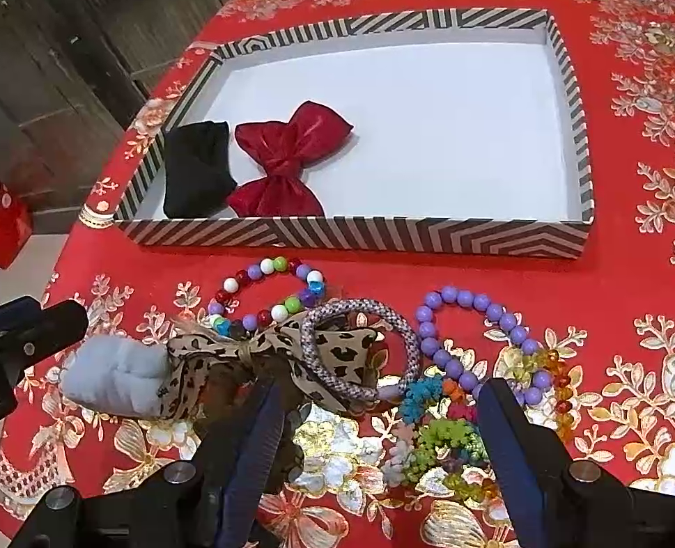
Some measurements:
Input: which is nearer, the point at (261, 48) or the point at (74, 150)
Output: The point at (261, 48), it seems.
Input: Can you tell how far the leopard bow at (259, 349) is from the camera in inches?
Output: The leopard bow at (259, 349) sits about 8.9 inches away.
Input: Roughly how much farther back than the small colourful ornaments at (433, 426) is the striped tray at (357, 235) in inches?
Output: 2.0 inches more distance.
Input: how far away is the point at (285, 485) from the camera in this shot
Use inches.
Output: Looks like 8.1 inches.
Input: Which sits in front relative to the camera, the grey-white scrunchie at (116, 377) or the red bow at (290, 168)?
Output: That's the grey-white scrunchie.
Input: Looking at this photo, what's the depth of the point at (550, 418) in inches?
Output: I'd say 7.2 inches.
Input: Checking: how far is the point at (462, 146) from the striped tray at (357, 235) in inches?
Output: They're about 4.1 inches apart.
